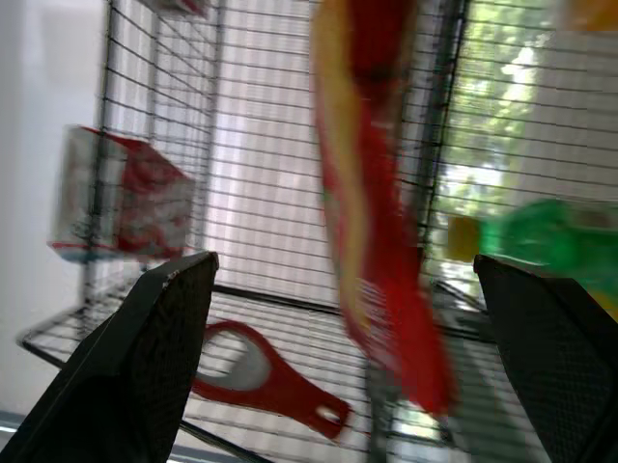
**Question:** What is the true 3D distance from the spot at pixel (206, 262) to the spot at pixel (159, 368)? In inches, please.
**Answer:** 1.2

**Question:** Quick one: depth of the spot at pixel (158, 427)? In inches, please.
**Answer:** 2.8

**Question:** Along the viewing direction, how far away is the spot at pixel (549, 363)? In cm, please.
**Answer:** 7.2

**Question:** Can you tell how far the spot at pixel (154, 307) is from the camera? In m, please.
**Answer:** 0.068

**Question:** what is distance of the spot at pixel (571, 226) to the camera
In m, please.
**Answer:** 0.214

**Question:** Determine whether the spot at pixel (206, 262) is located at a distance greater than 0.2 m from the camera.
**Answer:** no

